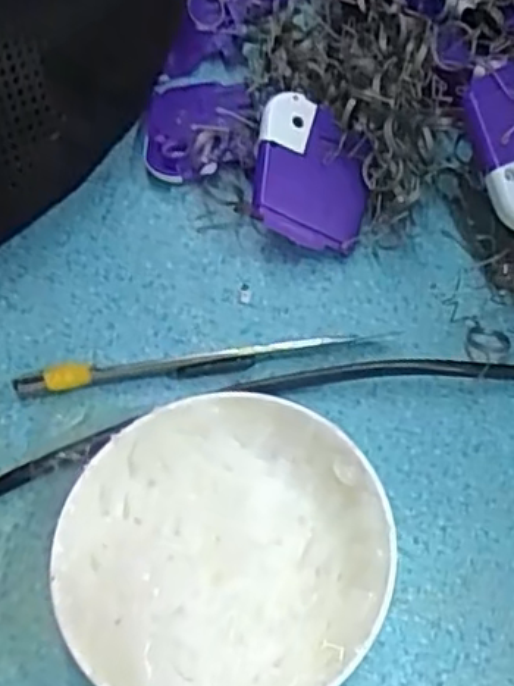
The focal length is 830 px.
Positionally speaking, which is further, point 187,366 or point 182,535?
point 187,366

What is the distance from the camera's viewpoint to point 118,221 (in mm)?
373

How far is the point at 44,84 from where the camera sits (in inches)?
13.20

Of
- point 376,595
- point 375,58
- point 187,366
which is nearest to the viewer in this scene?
point 376,595

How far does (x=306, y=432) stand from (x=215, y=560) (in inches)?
2.09

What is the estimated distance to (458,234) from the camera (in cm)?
35.8

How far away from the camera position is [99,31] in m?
0.359

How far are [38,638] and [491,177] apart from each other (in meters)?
0.230

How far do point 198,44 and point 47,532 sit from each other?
0.805 feet

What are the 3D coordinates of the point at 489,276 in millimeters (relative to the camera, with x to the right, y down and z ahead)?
(97, -27, 338)

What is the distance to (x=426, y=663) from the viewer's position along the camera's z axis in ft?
0.884

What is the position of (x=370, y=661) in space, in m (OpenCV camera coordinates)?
(0.038, 0.107, 0.271)

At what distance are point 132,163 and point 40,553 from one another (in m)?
0.179

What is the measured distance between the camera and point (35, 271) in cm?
36.1

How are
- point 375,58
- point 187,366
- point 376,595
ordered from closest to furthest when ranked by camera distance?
1. point 376,595
2. point 187,366
3. point 375,58

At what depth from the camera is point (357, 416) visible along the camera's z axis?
320mm

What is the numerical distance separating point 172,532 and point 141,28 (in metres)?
0.216

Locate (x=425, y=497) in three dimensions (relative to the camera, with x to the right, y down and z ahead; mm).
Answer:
(62, 57, 297)

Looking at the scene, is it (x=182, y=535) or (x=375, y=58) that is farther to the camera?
(x=375, y=58)

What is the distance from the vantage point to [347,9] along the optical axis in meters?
0.383

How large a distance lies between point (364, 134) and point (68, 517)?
192 mm

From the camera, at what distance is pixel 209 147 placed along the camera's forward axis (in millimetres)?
375
